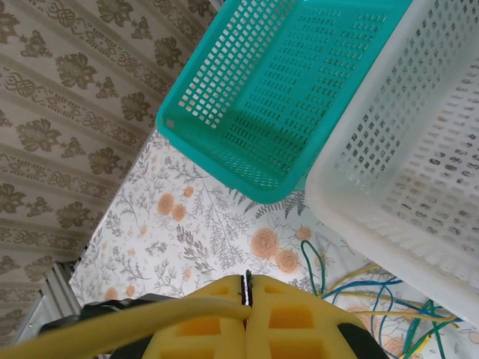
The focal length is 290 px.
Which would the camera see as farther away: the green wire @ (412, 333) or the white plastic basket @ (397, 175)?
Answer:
the white plastic basket
